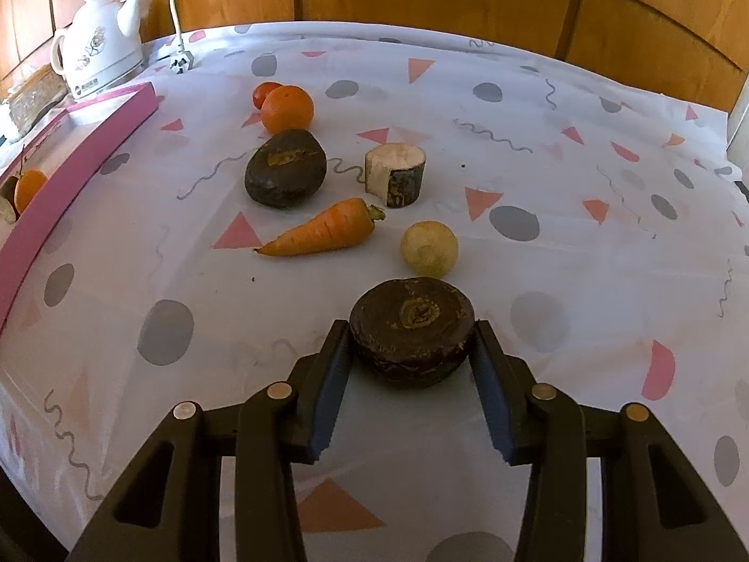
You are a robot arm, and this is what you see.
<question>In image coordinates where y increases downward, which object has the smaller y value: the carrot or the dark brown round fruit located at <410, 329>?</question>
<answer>the carrot</answer>
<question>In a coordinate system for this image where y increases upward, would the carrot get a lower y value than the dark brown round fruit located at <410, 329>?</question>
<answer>no</answer>
